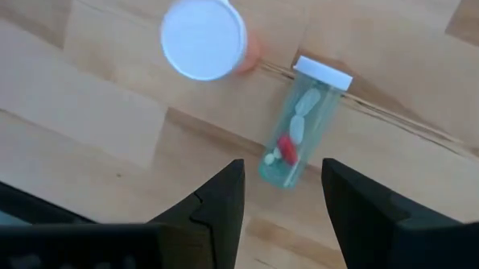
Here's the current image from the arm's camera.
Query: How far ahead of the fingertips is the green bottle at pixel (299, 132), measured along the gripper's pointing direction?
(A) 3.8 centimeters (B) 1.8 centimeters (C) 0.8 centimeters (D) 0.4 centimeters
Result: (A) 3.8 centimeters
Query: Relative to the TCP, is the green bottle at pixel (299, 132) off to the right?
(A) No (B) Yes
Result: (B) Yes
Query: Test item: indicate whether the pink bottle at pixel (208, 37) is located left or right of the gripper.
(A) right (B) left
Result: (B) left
